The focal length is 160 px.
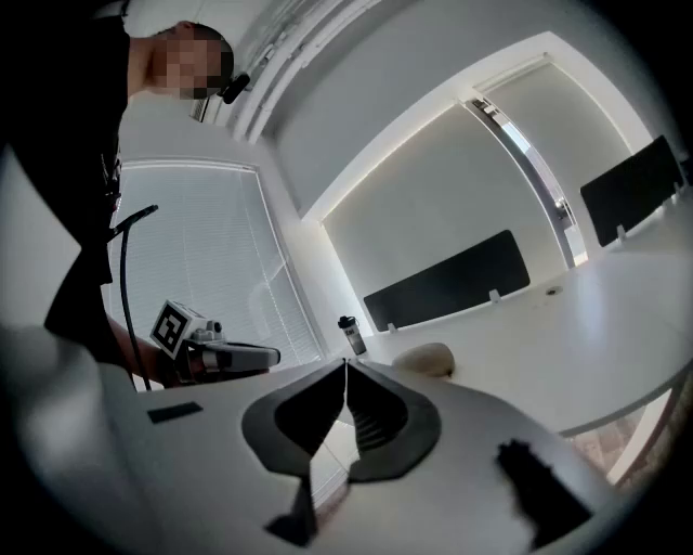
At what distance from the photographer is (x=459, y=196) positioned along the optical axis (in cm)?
68.5

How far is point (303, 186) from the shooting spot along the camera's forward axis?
1163 mm

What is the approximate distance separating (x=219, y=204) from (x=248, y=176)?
39.1cm

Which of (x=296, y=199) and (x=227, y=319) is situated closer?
(x=227, y=319)

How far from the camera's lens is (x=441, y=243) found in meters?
0.79

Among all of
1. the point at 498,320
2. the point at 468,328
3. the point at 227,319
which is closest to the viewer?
the point at 498,320

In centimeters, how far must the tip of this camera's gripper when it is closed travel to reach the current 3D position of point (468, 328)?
59.8

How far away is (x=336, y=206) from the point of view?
3.915 feet

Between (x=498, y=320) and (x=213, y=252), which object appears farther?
(x=213, y=252)

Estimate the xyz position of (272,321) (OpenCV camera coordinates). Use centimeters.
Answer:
(-43.2, 24.6, 85.1)

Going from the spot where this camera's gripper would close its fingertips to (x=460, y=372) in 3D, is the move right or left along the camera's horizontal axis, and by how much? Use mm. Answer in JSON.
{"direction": "right", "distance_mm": 283}

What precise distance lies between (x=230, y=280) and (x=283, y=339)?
44.6 centimetres

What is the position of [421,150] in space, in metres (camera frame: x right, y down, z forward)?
(0.409, -0.721, 0.742)

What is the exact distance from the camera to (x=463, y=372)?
0.32 meters

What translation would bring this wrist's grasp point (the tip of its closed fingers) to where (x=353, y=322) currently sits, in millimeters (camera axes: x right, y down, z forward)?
(28, 175, 703)

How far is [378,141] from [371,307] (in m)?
0.97

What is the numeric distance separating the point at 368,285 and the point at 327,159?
0.92m

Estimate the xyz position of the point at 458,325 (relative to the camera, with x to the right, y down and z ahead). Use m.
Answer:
(0.430, 0.190, 0.560)

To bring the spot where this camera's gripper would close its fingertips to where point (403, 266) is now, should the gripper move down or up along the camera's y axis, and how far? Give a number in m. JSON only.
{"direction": "up", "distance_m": 0.122}

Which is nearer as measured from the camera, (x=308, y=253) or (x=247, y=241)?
(x=247, y=241)

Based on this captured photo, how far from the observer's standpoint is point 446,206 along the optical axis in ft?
2.42

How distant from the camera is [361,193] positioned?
1.04 meters

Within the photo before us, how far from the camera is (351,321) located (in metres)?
0.81

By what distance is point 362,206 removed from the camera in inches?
41.52

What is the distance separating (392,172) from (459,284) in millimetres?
745

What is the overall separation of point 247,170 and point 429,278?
1.54 m

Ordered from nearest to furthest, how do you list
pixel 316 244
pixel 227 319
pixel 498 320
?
pixel 498 320
pixel 227 319
pixel 316 244
